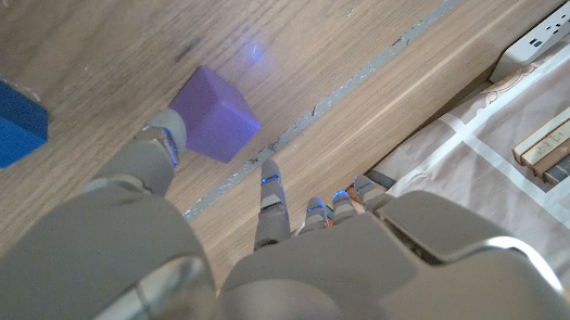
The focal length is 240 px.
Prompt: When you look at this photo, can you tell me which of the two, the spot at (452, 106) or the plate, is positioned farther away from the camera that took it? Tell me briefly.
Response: I can't answer that: there isn't a plate in the photo.

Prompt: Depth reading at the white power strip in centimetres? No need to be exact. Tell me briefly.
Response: It's 40 centimetres away.

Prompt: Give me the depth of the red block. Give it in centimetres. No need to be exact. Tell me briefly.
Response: I don't see the red block anywhere in the frame.

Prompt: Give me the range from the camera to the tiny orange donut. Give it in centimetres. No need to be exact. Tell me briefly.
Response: I can't find the tiny orange donut in this picture.

